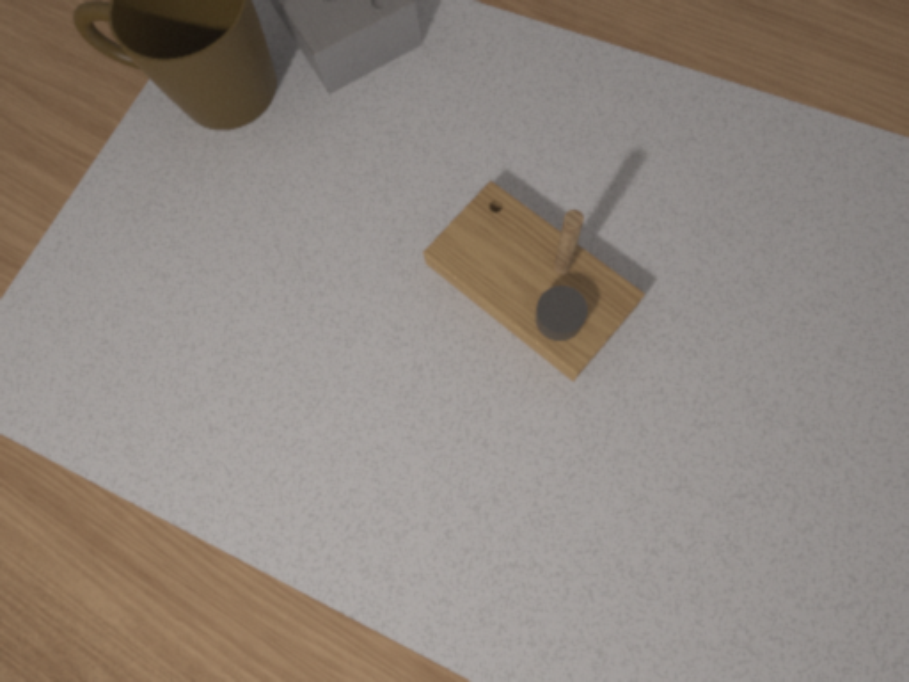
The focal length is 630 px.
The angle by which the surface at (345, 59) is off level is 90 deg.
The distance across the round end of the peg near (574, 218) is 9 mm.
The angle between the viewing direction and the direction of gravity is 17 deg.
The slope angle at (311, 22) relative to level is 0 deg.
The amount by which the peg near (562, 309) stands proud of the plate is 14 mm.
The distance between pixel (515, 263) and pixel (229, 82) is 184 mm.
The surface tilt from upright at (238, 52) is 4 deg.
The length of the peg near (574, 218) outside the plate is 53 mm.
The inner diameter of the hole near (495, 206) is 8 mm.
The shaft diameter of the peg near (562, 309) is 24 mm.
